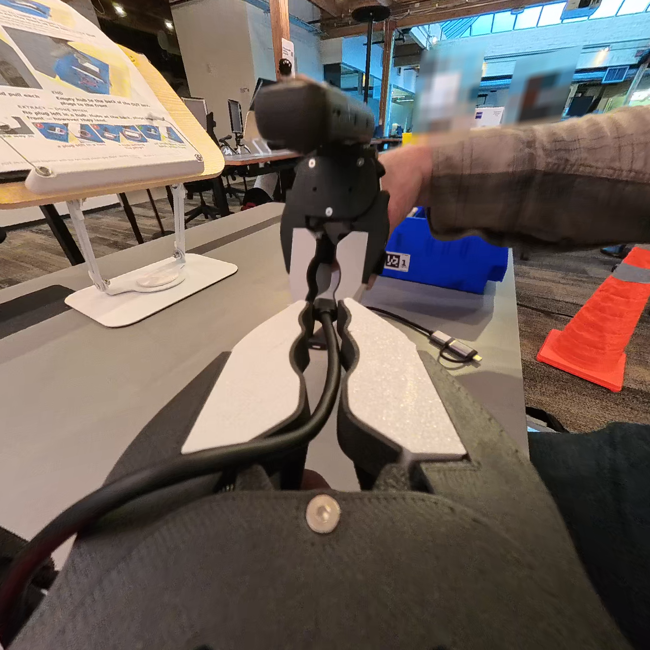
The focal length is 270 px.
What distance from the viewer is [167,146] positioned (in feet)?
1.30

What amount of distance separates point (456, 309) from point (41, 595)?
411 millimetres

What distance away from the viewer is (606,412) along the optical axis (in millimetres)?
1056

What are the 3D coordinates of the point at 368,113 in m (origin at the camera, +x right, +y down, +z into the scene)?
(0.032, -0.156, 0.200)

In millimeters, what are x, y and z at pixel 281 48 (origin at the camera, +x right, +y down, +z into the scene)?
(-582, -3703, 3649)

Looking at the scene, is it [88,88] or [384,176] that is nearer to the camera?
[384,176]

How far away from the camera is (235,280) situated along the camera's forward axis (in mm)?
468

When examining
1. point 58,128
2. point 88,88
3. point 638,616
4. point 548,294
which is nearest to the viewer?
point 638,616

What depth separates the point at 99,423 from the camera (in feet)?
0.79

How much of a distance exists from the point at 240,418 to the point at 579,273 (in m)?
2.81

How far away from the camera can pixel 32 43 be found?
1.084ft

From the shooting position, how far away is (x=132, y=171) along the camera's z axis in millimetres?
339

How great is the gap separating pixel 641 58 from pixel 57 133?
8019mm

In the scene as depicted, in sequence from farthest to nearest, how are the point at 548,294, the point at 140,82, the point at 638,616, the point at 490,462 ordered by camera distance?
the point at 548,294, the point at 140,82, the point at 638,616, the point at 490,462

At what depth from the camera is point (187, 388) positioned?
0.260 ft

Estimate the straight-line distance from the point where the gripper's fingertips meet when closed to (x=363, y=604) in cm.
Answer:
11.5

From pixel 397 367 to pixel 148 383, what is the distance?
282 mm

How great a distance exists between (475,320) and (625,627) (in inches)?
10.58

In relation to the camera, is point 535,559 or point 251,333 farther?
point 251,333

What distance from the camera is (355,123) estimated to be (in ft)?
0.59

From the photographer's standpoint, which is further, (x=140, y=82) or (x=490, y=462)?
(x=140, y=82)

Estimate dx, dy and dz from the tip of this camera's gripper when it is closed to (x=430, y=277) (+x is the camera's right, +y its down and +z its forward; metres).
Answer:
(0.165, -0.064, 0.286)

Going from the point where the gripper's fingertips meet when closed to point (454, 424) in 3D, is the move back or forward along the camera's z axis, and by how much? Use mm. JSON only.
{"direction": "back", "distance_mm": 74}

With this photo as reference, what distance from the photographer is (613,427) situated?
297mm

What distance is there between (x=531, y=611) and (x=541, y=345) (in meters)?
1.72

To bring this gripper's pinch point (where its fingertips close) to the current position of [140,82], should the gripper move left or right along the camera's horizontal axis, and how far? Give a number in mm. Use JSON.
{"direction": "left", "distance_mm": 279}

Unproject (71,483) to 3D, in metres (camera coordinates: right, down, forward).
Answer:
(-0.184, 0.116, 0.199)
